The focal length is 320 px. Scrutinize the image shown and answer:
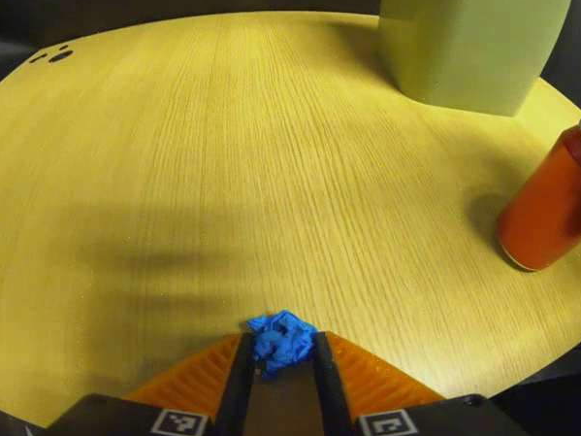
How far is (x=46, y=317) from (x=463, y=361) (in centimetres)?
26.8

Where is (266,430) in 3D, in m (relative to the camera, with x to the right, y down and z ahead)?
(-0.009, 0.106, 0.106)

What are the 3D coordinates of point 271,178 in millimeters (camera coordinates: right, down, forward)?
(-15, -34, 231)

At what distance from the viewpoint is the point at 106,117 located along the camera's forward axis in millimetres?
274

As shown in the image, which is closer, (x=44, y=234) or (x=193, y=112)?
(x=44, y=234)

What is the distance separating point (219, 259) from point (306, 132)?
15.1 cm

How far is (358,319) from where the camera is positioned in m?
0.169

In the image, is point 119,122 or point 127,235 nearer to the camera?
point 127,235

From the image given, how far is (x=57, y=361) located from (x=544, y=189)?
1.112 ft

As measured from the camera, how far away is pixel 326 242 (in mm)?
200

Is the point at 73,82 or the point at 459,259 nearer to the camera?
the point at 459,259

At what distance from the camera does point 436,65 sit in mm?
268

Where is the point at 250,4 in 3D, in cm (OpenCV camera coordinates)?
(-7.7, -49.4, 49.1)

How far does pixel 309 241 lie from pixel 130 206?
0.437 feet

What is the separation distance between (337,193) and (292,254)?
6.5 centimetres

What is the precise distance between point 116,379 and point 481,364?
218 mm

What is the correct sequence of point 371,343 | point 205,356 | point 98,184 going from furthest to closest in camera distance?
point 98,184
point 371,343
point 205,356

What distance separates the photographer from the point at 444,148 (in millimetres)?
266

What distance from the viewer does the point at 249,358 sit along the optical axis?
10.8cm

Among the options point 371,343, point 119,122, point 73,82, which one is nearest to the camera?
point 371,343

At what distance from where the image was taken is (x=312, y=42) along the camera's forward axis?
40.8 centimetres

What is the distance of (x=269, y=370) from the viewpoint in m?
0.116

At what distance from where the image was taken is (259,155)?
24.5 cm
